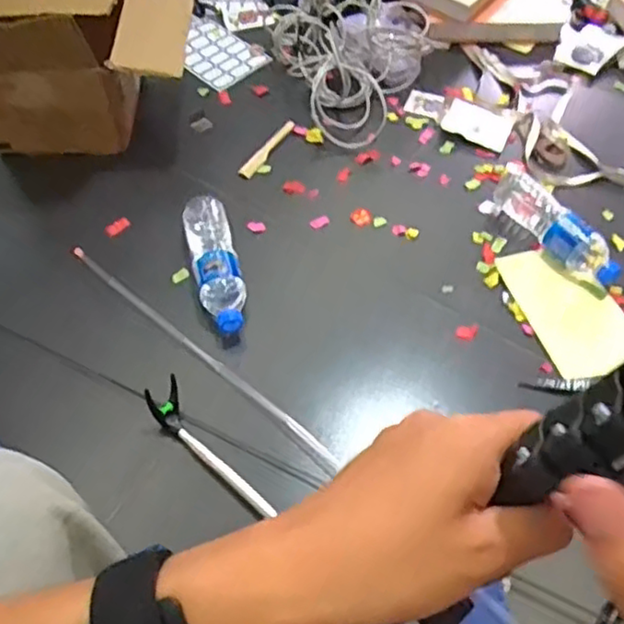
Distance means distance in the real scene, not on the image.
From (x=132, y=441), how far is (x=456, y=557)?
2.145 ft

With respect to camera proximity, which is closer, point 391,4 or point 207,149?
point 207,149

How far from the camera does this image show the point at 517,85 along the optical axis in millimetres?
1169

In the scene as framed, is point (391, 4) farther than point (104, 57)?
Yes

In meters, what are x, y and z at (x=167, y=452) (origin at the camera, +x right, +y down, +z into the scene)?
(-0.175, 0.169, 0.818)

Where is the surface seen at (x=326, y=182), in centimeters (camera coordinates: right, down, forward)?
(2.2, -20.0, 104.5)

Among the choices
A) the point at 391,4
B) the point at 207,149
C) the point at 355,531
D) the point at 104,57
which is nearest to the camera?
the point at 355,531

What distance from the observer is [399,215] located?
39.81 inches

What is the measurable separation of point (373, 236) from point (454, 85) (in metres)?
0.36

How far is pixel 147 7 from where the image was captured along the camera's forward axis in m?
0.99

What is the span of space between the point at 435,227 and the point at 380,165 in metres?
0.15

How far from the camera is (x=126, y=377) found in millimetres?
853

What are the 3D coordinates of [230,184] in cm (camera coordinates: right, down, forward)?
(-12.5, -19.6, 103.7)

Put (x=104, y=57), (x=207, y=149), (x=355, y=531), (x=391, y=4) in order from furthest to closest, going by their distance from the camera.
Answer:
1. (x=391, y=4)
2. (x=207, y=149)
3. (x=104, y=57)
4. (x=355, y=531)

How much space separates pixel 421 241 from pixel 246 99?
41.0 cm

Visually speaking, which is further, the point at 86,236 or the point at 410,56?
the point at 410,56

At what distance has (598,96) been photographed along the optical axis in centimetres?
115.2

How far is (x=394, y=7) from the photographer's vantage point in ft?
4.05

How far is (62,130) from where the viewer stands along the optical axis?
3.362 feet

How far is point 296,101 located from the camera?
1.14m

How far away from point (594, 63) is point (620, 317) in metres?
0.52

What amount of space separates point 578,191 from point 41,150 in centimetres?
83.1

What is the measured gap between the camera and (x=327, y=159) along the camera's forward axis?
1.07 meters
